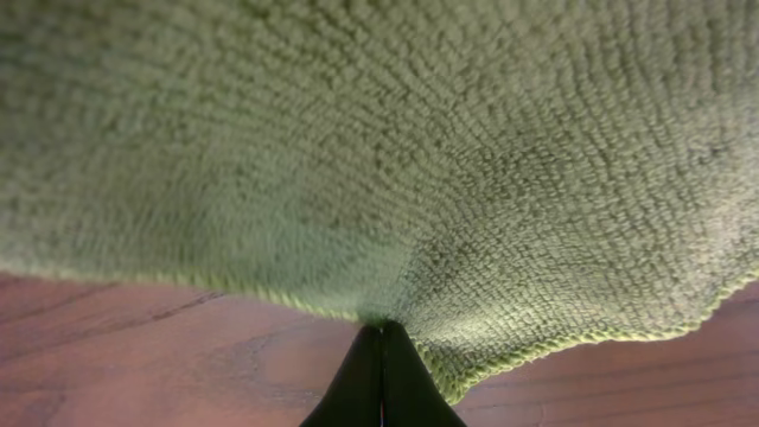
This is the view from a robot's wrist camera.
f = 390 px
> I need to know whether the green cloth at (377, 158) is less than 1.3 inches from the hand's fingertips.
No.
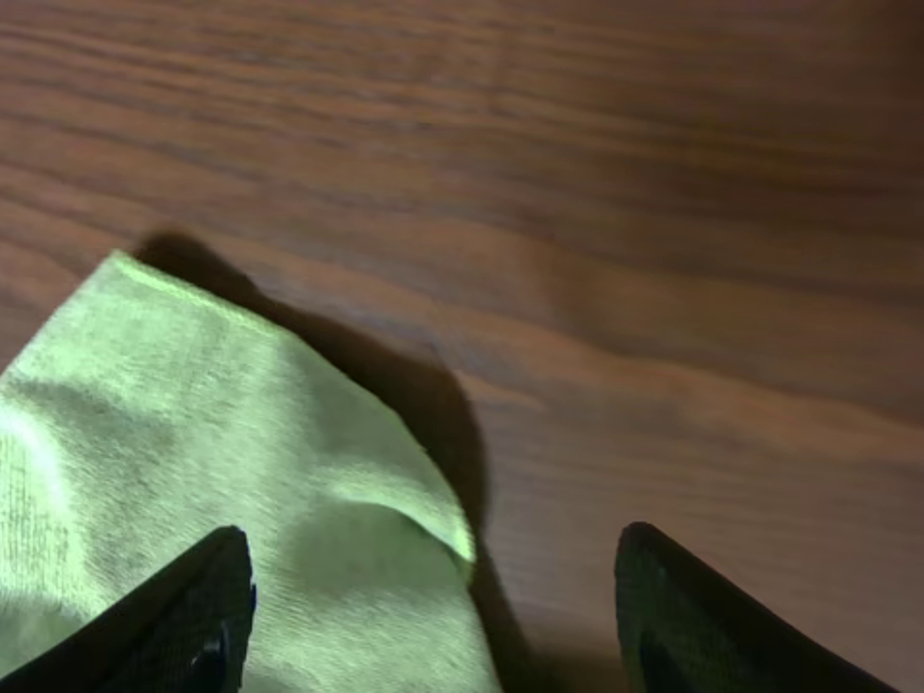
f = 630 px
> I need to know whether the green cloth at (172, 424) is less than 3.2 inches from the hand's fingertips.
No.
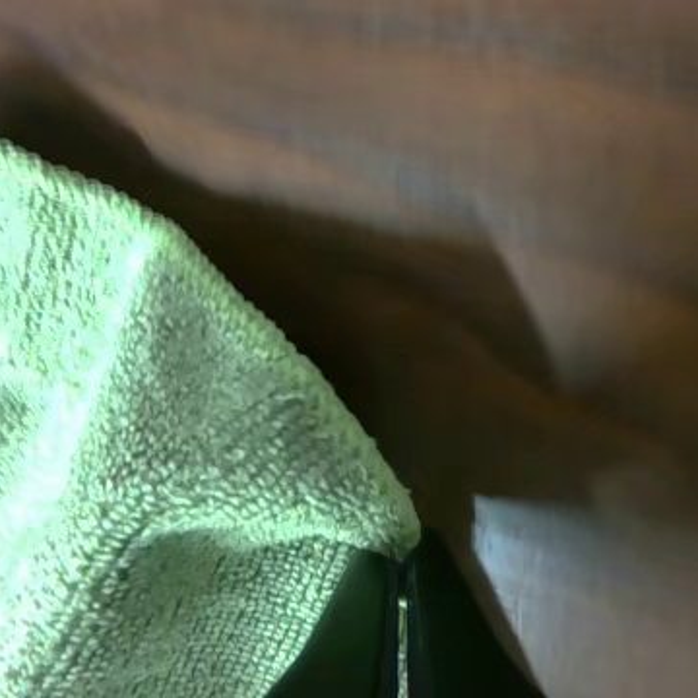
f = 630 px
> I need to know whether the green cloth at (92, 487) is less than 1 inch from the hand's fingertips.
No.
